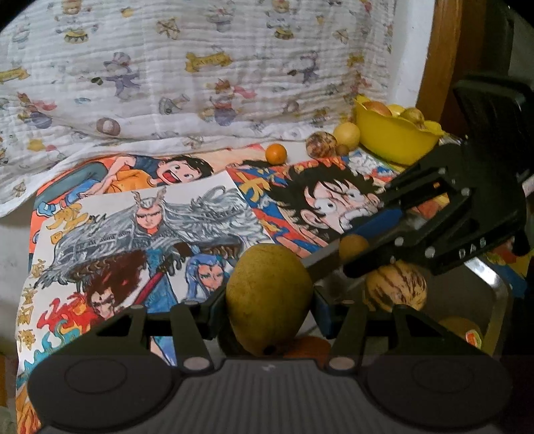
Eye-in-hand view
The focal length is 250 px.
> Which object is larger in real-world size, the orange fruit @ (275, 154) or the lemon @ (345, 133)?
the lemon
> Estimate the width of the tan fruit @ (269, 288): is it below 3 cm? Yes or no?
no
> With respect to the orange fruit @ (275, 154), where is the tan fruit @ (269, 288) in depth from the camera: farther or closer?
closer
